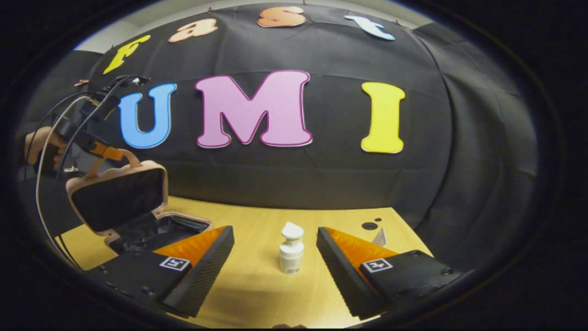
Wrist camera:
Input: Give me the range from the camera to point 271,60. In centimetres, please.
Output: 45.4 cm, roughly.
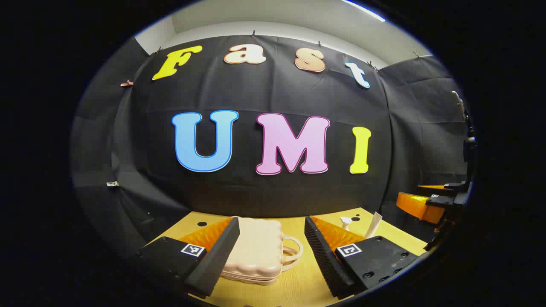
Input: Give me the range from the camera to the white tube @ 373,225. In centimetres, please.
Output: 34.5 cm, roughly.
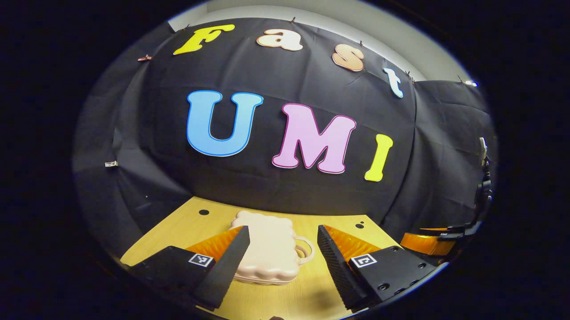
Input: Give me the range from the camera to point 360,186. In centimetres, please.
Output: 71.1 cm, roughly.
